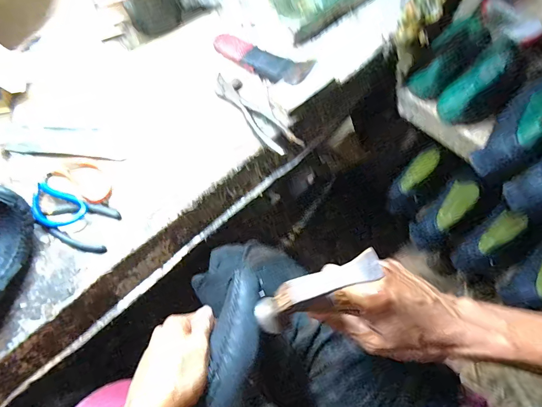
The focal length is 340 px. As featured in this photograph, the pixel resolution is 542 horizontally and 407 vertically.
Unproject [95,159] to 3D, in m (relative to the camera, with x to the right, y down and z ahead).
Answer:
(-0.264, -0.067, 0.487)

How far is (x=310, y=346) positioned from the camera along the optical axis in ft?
1.287

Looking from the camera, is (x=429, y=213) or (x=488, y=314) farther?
(x=429, y=213)

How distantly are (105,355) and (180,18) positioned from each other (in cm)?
82.0

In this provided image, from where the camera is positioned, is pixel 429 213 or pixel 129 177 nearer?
pixel 129 177

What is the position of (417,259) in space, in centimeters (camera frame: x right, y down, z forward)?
(41.9, 16.1, 100.6)

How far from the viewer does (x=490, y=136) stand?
2.040 feet

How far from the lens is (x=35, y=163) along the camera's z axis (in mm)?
484

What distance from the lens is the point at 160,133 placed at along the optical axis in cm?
52.3

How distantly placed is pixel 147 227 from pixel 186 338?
0.546 feet

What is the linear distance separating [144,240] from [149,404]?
0.659 ft

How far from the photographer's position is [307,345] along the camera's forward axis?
1.282 ft

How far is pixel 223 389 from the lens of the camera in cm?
33.6

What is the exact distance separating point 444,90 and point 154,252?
1.880 feet

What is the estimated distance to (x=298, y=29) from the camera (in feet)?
1.862

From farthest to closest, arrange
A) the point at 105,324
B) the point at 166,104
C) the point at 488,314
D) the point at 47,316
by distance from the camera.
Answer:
the point at 166,104 > the point at 105,324 > the point at 47,316 > the point at 488,314

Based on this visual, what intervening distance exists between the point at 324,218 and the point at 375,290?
0.773m

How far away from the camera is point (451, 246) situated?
804mm

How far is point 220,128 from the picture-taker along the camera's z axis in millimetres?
519

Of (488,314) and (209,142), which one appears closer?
(488,314)

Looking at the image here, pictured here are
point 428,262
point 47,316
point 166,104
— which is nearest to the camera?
point 47,316

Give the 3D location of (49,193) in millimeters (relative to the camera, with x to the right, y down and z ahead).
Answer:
(-316, -15, 457)

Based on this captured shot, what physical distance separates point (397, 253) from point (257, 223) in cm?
41.9
